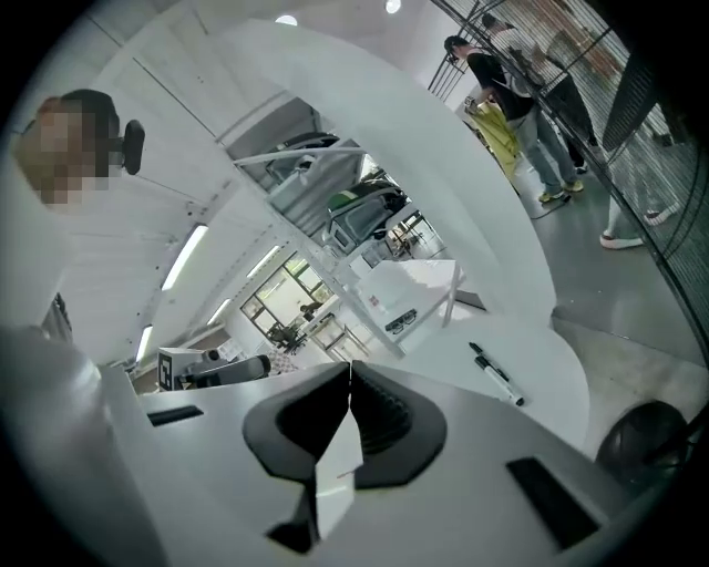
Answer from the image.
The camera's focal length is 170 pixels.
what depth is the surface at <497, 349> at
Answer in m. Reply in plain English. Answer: The z-distance from the camera to the surface at <497, 349> is 0.293 metres.
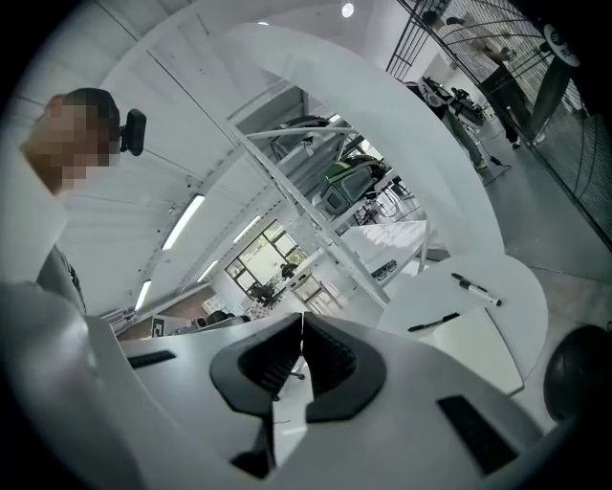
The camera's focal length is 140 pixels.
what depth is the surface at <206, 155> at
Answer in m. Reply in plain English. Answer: The z-distance from the camera to the surface at <206, 155> is 1.645 metres.
